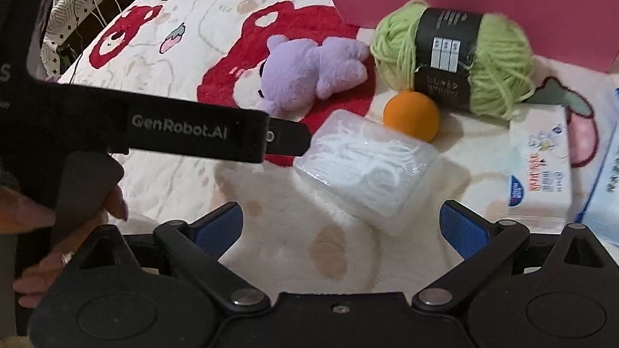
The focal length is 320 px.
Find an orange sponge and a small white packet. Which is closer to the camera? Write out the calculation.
Orange sponge: at (410, 113), depth ≈ 22.0 cm
Small white packet: at (540, 194), depth ≈ 16.2 cm
Compare the depths: 16.2 < 22.0
Answer: small white packet
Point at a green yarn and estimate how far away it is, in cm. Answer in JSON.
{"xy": [500, 72], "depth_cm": 19.1}
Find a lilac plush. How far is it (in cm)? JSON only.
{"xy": [300, 72], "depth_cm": 27.4}
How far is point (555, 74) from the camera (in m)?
0.223
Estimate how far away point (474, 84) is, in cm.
19.9
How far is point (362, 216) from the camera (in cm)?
20.8
